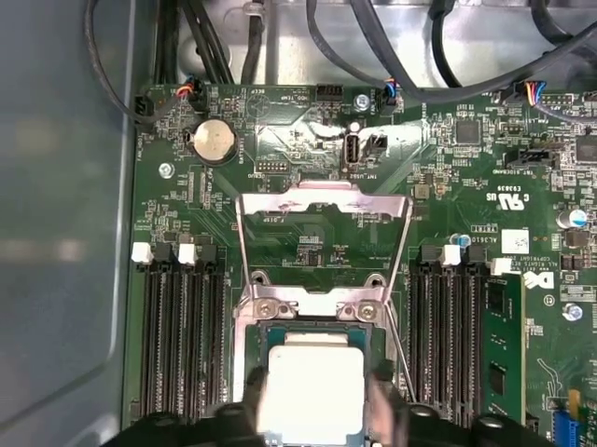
Can you estimate how far the cpu at pixel column 316, row 377 is from the motherboard at pixel column 308, row 140?
around 11.2 cm
Tell me: the spot at pixel column 68, row 138 or the load plate at pixel column 322, row 224, which is nearer the camera?
the spot at pixel column 68, row 138
From the camera, how far is the motherboard at pixel column 308, row 140?
around 18.2 cm
Depth estimate for the spot at pixel column 485, row 161, please.
around 17.9 cm
What's the distance from my viewpoint to the cpu at pixel column 316, row 377?
around 16.6 cm
I'd like to know the distance between the load plate at pixel column 322, row 224 and the spot at pixel column 68, row 138.
around 11.1 cm
What's the depth to the spot at pixel column 432, row 327?
around 17.2 cm
